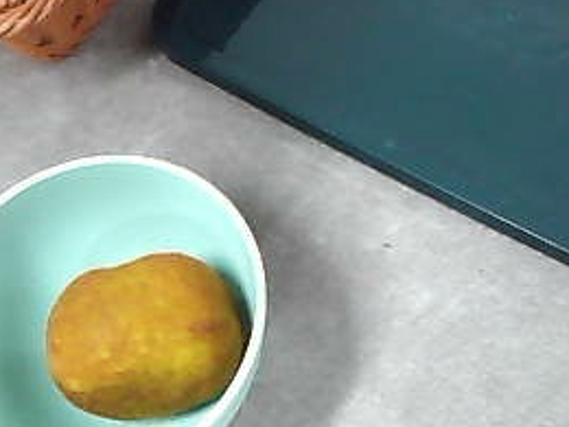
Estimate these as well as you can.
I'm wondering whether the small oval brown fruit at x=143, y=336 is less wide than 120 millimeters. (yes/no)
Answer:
yes
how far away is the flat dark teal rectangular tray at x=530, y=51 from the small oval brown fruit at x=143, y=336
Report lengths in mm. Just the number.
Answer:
191
